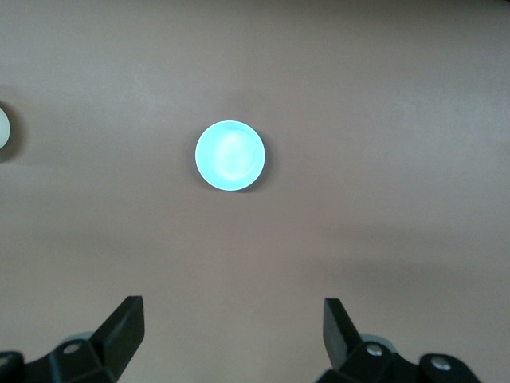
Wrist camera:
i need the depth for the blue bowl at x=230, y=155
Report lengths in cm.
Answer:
56.7
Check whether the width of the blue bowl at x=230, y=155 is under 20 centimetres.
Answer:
Yep.
